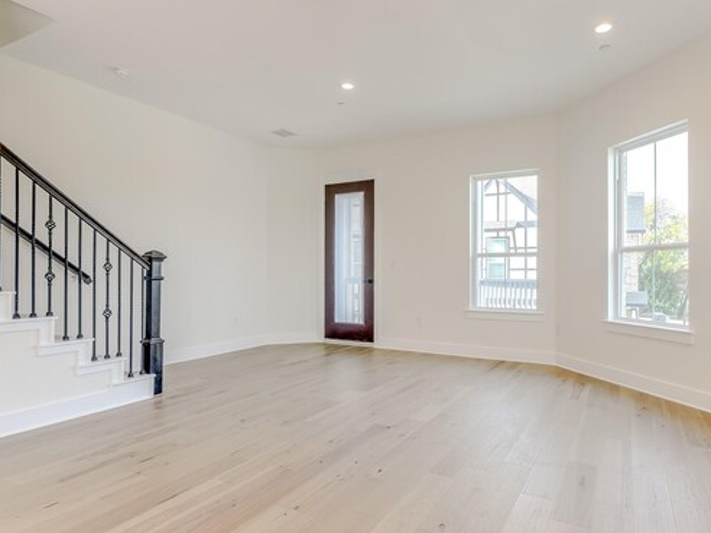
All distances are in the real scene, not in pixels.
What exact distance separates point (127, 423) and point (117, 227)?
91.1 inches

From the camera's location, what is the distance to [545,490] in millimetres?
1949

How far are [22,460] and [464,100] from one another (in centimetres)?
448

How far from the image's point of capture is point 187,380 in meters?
4.26

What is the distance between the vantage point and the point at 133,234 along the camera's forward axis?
15.7 ft

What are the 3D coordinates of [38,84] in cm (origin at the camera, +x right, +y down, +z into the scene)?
(-274, -158, 405)

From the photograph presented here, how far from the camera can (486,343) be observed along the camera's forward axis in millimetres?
5096

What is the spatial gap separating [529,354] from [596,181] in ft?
6.62

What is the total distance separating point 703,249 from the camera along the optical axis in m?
3.08

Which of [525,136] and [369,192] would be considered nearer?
[525,136]

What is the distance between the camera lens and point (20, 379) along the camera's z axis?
9.89 ft

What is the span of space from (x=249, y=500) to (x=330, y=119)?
4189 mm

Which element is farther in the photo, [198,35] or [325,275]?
[325,275]

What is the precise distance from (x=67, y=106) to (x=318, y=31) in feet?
8.51

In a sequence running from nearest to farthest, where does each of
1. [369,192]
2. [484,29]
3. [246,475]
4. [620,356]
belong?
[246,475] < [484,29] < [620,356] < [369,192]

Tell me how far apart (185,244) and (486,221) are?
3.64m

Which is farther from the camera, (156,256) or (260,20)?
(156,256)

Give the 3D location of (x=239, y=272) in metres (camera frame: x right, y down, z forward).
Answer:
(-1.53, 0.08, 5.93)

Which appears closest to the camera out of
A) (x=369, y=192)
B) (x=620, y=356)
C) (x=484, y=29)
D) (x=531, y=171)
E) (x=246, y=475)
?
(x=246, y=475)

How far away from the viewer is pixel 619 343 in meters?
3.81

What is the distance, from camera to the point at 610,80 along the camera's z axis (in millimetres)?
3817

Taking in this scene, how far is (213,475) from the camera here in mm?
2255

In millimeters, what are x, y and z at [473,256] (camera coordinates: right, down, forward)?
(1482, -123, 5266)
